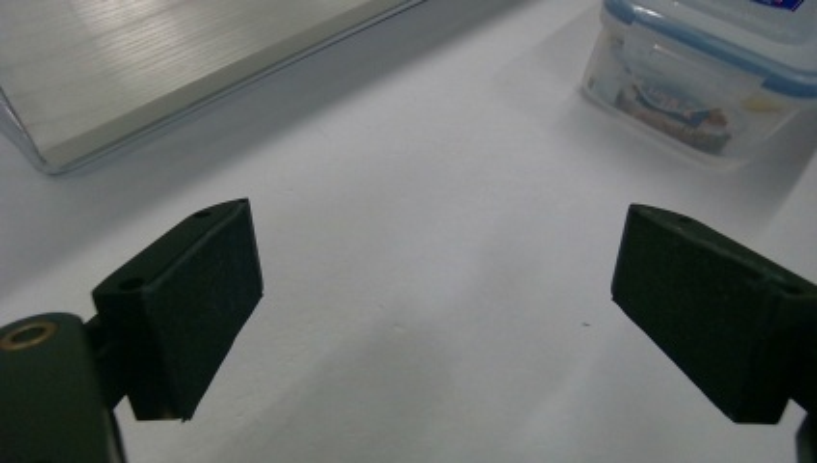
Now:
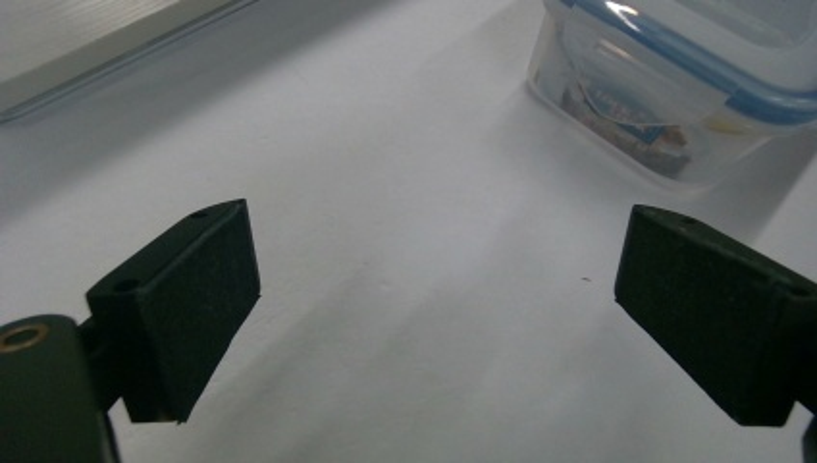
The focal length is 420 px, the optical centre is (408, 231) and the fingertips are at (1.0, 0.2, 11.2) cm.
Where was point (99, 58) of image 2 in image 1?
[148, 118]
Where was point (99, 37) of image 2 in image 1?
[150, 101]
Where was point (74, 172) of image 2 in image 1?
[119, 218]
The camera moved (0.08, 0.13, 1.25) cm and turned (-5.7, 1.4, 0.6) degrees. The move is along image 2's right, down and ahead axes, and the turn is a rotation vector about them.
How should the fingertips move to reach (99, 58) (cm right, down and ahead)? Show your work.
In image 1: (148, 118)
Lens distortion: small
Without the rotation = (148, 118) rotated by (5.7, -1.4, -0.6) degrees = (123, 73)
Disparity in x = 123 − 99 = 24 px
Pixels from centre = 123 − 408 = -285 px
Depth = (focal length × move right − pixels from centre × move ahead) / disparity = (420 × 0.08 − (-285) × 1.25) / 24 = (33.6 − (-356.25)) / 24 = 389.85 / 24 = 16.2 cm
Right of the camera ≈ -12.1 cm
Down from the camera ≈ -6.8 cm
Offset = (right, down, depth) − fingertips = (-12.1, -6.8, 16.2) − (1.0, 0.2, 11.2) = (-13.1, -7.0, 5.0) cm
Between the fingers? no
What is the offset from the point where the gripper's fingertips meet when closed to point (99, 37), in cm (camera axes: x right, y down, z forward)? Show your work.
In image 1: (150, 101)
Lens distortion: small
Without the rotation = (150, 101) rotated by (5.7, -1.4, -0.6) degrees = (124, 54)
Disparity in x = 124 − 99 = 25 px
Pixels from centre = 124 − 408 = -284 px
Depth = (focal length × move right − pixels from centre × move ahead) / disparity = (420 × 0.08 − (-284) × 1.25) / 25 = (33.6 − (-355)) / 25 = 388.6 / 25 = 15.5 cm
Right of the camera ≈ -11.5 cm
Down from the camera ≈ -7.3 cm
Offset = (right, down, depth) − fingertips = (-11.5, -7.3, 15.5) − (1.0, 0.2, 11.2) = (-12.5, -7.5, 4.3) cm
Between the fingers? no
